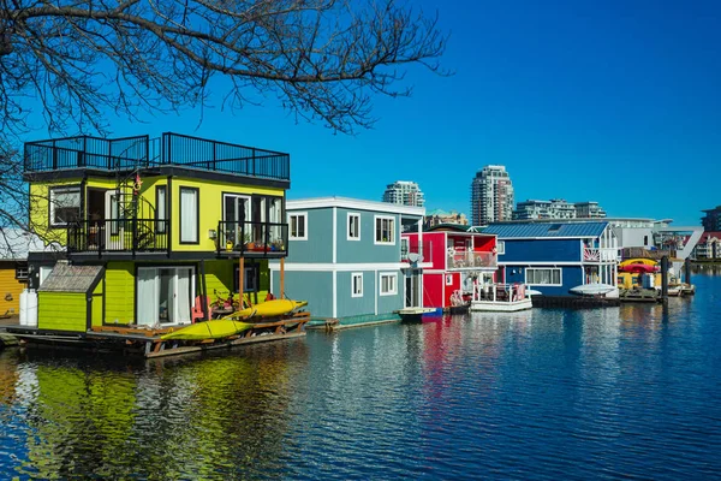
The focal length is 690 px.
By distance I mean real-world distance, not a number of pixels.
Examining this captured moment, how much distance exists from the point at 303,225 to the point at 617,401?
23.7 m

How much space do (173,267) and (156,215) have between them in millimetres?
2425

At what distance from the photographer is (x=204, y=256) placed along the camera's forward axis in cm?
3098

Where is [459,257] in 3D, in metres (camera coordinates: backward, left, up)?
(-51.91, -7.42, -1.30)

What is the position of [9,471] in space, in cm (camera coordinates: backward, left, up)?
(-1414, 717, -472)

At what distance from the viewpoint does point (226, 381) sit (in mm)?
23281

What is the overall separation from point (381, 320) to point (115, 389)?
73.7 ft

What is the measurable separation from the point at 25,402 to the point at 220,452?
26.6 feet

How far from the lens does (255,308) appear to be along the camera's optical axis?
32.3 m

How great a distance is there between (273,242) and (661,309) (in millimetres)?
36641

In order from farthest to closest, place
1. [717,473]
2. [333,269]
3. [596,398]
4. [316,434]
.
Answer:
[333,269] → [596,398] → [316,434] → [717,473]

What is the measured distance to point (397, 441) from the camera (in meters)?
16.4

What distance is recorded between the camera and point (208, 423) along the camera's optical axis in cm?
1783

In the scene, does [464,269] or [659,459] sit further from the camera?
[464,269]

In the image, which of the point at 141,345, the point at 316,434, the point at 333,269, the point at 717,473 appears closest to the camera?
the point at 717,473

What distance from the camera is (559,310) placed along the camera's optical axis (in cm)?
5450

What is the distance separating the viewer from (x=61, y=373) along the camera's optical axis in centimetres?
2475

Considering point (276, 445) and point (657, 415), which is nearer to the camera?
point (276, 445)

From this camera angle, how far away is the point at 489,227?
7144 cm

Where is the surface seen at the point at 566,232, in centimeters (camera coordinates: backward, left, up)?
(-6338, -1883, 71)

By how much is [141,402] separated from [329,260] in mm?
20485

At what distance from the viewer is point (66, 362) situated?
89.0 feet

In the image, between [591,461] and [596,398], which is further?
[596,398]
